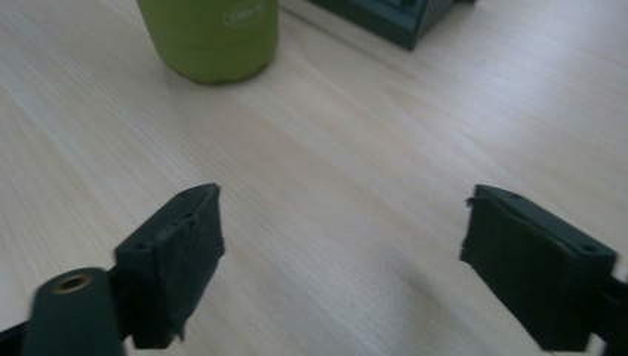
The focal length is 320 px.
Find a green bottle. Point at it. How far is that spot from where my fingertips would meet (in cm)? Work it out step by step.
Where the fingertips would meet: pixel (338, 196), depth ≈ 11.2 cm
Green bottle: pixel (215, 36), depth ≈ 15.4 cm
Forward = object depth - fingertip depth = 15.4 - 11.2 = 4.2 cm
Right of the fingertips ≈ -5.6 cm
Down from the fingertips ≈ -7.4 cm
Distance = sqrt(forward^2 + right^2 + down^2) = sqrt(4.2^2 + (-5.6)^2 + (-7.4)^2) = 10.2 cm
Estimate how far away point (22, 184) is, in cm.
13.8
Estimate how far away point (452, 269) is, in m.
0.124
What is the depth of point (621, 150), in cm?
16.3
